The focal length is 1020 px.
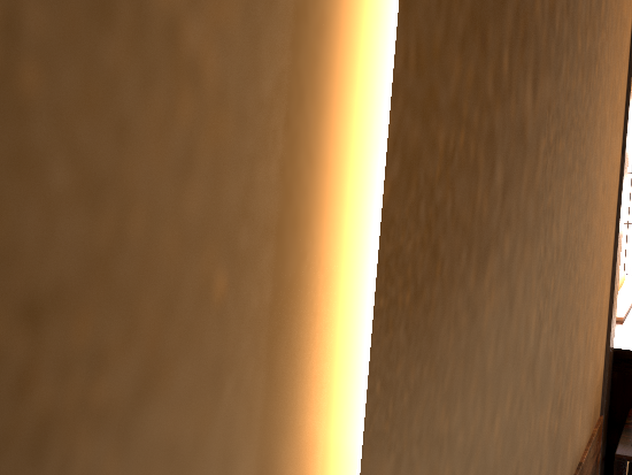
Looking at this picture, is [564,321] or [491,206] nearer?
[491,206]

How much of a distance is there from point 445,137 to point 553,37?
0.81 metres

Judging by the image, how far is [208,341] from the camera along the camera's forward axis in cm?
85

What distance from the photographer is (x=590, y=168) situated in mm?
2755

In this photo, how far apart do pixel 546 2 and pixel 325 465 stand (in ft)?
3.46

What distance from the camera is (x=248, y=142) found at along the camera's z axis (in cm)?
88

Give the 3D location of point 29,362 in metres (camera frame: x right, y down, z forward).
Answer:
(-0.17, 0.07, 0.63)

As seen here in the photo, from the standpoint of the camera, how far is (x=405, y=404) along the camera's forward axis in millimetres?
1221

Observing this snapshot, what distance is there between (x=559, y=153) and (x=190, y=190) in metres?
1.54

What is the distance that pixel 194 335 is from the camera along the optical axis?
32.6 inches

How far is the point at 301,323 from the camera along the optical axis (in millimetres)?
1053

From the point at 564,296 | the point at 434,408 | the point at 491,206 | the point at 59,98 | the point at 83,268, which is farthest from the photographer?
the point at 564,296

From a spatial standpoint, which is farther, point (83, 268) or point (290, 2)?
point (290, 2)

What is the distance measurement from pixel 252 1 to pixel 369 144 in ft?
1.24

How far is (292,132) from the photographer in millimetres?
970

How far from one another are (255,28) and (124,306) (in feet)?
0.91

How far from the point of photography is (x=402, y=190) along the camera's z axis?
44.0 inches

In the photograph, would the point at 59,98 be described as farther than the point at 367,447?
No

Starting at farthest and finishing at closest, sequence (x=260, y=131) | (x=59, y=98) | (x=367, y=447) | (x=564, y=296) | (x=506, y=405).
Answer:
(x=564, y=296) > (x=506, y=405) > (x=367, y=447) > (x=260, y=131) > (x=59, y=98)

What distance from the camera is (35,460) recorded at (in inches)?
25.5

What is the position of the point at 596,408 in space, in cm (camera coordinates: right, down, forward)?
(99, 60, 360)

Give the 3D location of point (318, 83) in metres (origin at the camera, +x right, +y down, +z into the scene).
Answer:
(0.00, -0.15, 1.02)

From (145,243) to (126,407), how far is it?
114 mm
